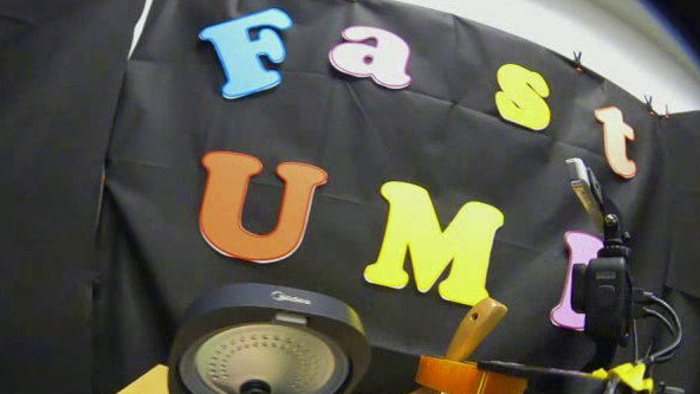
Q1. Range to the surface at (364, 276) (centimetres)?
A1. About 89.7 centimetres from the camera.

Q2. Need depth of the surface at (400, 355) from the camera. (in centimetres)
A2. Maybe 84.1 centimetres.

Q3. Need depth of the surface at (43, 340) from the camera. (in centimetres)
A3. 60.8 centimetres.

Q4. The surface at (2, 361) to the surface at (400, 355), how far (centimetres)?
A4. Roughly 95.3 centimetres in a straight line.

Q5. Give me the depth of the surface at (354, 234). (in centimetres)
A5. I'd estimate 91.5 centimetres.

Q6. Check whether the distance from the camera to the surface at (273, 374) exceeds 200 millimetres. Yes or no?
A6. yes

